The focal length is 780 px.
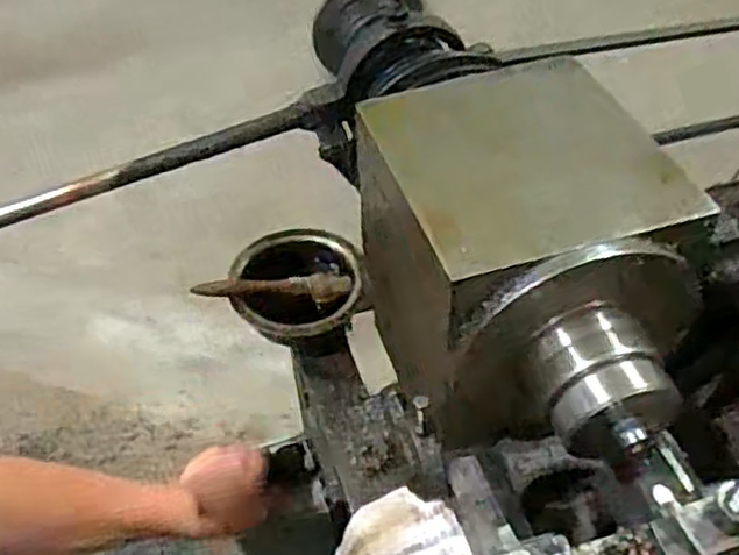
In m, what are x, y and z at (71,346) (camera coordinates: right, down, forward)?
(-0.687, 0.158, 1.741)

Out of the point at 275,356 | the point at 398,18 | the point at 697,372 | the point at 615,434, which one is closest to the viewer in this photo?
the point at 615,434

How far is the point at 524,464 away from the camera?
55.3cm

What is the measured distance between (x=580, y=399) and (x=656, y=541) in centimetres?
7.8

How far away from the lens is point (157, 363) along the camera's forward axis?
173.1 centimetres

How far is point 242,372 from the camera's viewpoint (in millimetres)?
1651

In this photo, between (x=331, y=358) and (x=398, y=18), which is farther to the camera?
(x=331, y=358)

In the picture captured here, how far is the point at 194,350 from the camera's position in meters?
1.73

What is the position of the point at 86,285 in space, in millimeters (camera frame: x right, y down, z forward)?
(-669, 19, 1790)

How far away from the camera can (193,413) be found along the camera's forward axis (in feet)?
5.12

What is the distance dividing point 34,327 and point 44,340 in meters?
0.04

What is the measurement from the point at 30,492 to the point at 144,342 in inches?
52.24

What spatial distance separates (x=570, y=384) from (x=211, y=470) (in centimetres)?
32.8

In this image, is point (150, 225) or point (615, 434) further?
point (150, 225)

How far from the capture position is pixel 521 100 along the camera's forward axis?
53.5cm

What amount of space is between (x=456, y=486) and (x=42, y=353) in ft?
4.76

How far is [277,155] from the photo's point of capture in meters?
1.74

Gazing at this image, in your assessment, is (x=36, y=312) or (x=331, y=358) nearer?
(x=331, y=358)

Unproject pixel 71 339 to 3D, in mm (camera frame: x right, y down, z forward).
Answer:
(-690, 143, 1748)

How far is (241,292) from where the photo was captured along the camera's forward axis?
732mm

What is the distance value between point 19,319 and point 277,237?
120.8 cm

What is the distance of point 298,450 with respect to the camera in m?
0.70

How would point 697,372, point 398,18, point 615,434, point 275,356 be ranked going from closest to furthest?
point 615,434, point 398,18, point 697,372, point 275,356
